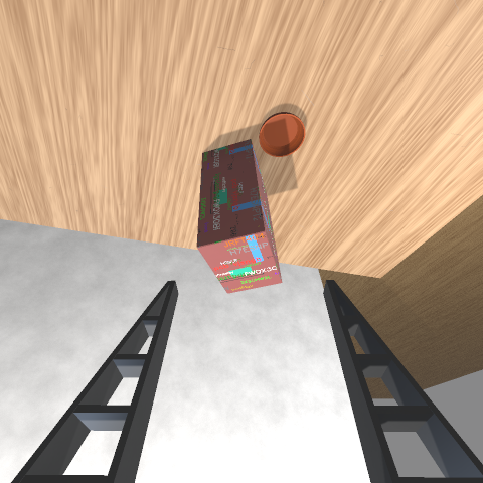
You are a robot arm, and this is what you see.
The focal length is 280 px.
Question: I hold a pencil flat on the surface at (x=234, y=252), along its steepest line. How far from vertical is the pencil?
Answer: 90 degrees

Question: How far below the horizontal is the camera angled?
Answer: 40 degrees

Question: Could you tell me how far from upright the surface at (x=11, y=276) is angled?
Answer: 0 degrees

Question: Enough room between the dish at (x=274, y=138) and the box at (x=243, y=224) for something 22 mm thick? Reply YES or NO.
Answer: NO

